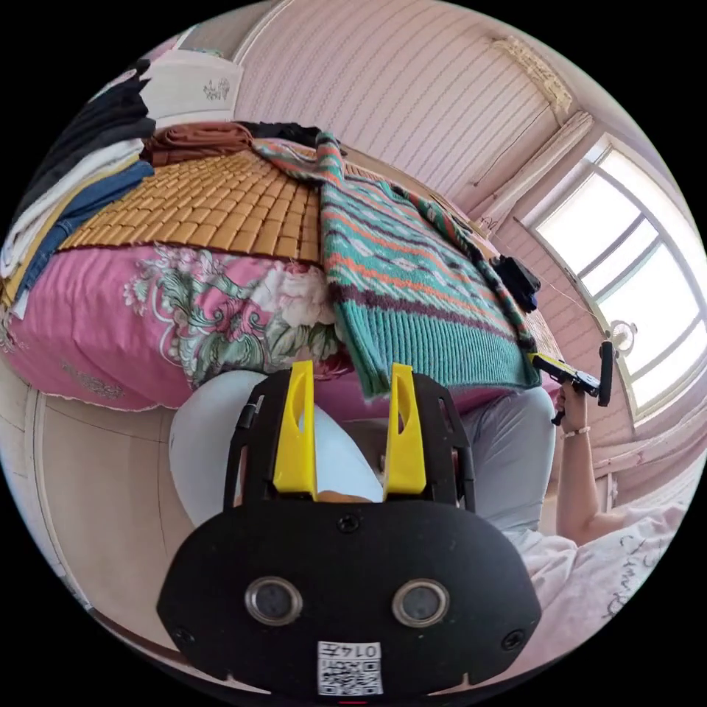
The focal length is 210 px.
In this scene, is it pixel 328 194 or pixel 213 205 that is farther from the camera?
pixel 328 194

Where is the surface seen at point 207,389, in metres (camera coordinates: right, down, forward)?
(-0.129, 0.025, 0.153)

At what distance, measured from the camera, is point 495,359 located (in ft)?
0.895

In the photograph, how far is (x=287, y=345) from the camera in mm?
190

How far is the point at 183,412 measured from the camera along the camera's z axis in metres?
0.145

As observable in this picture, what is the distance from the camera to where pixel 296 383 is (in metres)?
0.098

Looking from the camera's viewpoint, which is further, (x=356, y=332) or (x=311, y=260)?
(x=311, y=260)

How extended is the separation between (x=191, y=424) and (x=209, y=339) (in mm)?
76

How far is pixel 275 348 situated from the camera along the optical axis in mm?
187

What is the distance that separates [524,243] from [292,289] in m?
2.555

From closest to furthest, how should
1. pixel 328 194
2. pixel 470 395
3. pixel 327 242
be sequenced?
pixel 327 242 → pixel 328 194 → pixel 470 395

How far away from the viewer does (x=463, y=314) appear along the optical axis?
27.1 cm

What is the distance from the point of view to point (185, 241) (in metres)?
0.156

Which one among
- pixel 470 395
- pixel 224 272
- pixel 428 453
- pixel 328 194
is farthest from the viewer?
pixel 470 395

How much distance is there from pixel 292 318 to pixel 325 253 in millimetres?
81

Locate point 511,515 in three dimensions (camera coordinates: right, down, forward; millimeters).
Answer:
(295, 292, 259)

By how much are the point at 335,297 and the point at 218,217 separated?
0.656 feet

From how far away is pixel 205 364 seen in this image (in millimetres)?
163

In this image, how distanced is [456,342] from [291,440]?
22.3 cm

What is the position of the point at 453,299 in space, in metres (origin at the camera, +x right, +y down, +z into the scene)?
(0.144, -0.090, 0.277)

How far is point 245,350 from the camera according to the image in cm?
17.5

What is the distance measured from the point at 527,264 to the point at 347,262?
92.81 inches

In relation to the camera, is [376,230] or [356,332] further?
[376,230]
